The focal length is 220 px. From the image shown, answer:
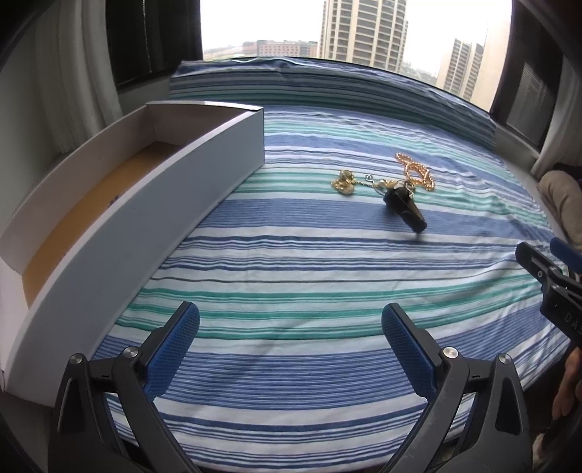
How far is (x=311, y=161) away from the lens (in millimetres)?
372

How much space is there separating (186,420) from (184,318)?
13.6 centimetres

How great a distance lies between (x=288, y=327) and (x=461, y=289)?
22.9 cm

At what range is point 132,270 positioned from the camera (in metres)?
0.19

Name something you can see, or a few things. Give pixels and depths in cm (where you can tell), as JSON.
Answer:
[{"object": "gold bead necklace", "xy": [417, 169]}, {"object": "striped blue-green cloth", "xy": [291, 255], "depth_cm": 25.3}, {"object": "black band", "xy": [404, 209]}, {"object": "long white open box", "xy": [120, 204], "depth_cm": 15.7}]

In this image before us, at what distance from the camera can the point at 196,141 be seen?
219 millimetres

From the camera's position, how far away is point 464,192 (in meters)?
0.35

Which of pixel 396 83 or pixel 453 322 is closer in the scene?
pixel 453 322

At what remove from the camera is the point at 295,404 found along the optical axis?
0.513 feet

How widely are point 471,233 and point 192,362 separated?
434 millimetres

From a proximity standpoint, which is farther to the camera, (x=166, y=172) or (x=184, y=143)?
(x=184, y=143)

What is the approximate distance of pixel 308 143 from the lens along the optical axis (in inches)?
16.30

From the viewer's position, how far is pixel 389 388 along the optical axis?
0.534 feet

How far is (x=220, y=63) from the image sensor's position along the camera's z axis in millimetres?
515

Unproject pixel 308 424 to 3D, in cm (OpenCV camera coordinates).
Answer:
(1.7, 15.6, 14.4)

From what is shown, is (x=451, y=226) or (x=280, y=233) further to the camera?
(x=451, y=226)

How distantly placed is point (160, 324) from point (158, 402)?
83 mm

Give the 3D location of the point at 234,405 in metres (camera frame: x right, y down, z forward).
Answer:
(-0.047, 0.142, 0.152)
